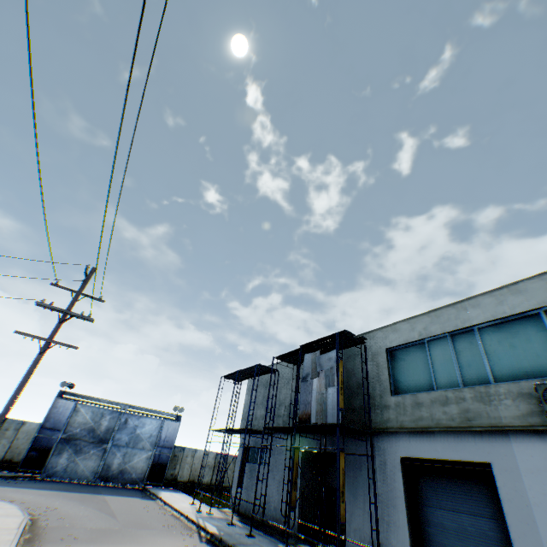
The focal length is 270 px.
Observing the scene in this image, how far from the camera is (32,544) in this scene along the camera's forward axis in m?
9.00

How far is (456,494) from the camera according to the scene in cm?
1002

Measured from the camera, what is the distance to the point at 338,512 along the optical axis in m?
10.1

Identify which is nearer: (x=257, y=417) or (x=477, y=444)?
(x=477, y=444)

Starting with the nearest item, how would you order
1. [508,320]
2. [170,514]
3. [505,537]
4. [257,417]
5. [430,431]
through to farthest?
[505,537] < [508,320] < [430,431] < [170,514] < [257,417]

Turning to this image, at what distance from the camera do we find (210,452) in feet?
97.1

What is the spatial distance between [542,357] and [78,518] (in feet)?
67.2

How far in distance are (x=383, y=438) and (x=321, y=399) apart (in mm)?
3293

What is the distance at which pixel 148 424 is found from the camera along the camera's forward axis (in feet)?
90.0

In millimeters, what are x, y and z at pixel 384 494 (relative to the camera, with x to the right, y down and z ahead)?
(4780, 9542, 11812)

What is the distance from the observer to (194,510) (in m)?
17.3

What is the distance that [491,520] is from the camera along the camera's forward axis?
8984 millimetres

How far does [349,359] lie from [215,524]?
11413mm

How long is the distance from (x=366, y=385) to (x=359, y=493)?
4.74m

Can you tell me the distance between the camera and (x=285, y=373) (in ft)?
70.2

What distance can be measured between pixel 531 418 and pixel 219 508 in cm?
1990

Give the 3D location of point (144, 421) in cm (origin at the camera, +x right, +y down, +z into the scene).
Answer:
(-1287, 1484, 2738)

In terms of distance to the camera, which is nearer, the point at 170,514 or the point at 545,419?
the point at 545,419

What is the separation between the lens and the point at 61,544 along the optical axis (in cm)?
951

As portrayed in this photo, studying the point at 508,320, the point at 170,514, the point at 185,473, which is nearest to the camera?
the point at 508,320

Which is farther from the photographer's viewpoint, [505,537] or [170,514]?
[170,514]

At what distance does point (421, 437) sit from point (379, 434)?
6.96 feet

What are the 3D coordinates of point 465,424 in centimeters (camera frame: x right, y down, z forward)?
(720, 566, 1026)
